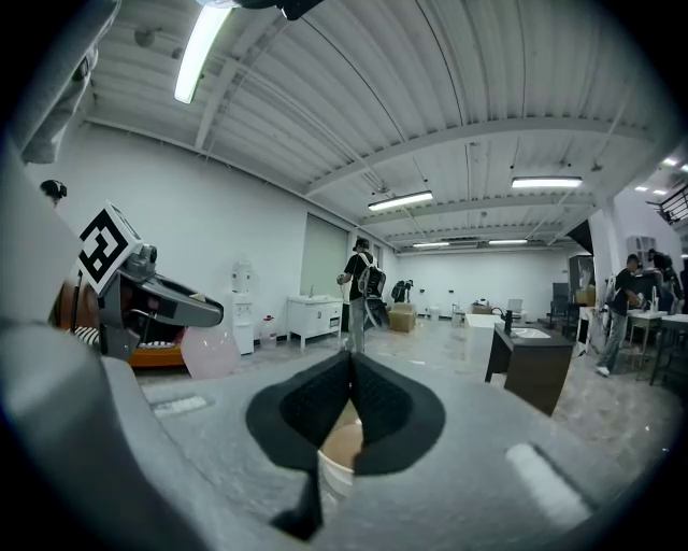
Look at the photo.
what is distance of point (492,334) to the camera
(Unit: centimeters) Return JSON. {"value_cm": 187.3}
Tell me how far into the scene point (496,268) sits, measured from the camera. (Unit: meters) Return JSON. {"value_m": 4.419}
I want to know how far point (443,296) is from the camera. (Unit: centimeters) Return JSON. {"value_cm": 537.4}
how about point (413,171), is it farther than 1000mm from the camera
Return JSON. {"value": true}
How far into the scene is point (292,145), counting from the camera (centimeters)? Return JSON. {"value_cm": 193.5}
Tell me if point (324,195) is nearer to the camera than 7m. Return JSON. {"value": true}
